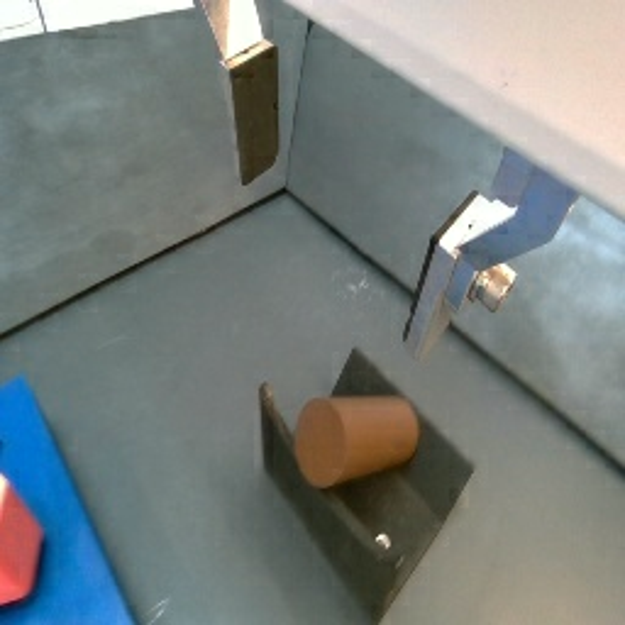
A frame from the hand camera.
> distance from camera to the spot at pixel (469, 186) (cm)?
41.6
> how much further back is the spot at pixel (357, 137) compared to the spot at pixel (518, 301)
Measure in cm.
12.9
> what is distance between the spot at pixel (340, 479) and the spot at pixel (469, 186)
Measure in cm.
30.7
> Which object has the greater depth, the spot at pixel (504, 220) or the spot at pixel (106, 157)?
spot at pixel (106, 157)
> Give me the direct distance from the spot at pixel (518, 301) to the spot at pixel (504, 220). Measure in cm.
32.4
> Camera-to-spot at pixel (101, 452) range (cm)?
31.2
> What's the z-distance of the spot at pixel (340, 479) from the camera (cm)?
22.3
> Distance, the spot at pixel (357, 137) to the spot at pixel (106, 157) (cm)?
30.6
